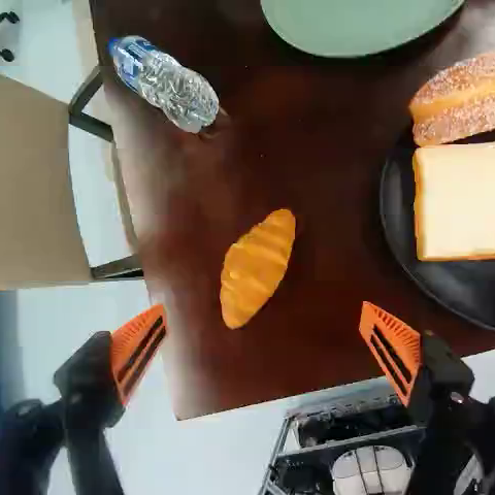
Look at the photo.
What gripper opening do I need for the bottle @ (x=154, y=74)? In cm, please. 5.9 cm
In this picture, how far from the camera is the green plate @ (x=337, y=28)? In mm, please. 288 mm
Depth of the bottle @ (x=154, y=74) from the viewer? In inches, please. 11.7 in
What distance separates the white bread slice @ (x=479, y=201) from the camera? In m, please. 0.218 m
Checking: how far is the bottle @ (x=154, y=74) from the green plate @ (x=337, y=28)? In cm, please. 22.7 cm
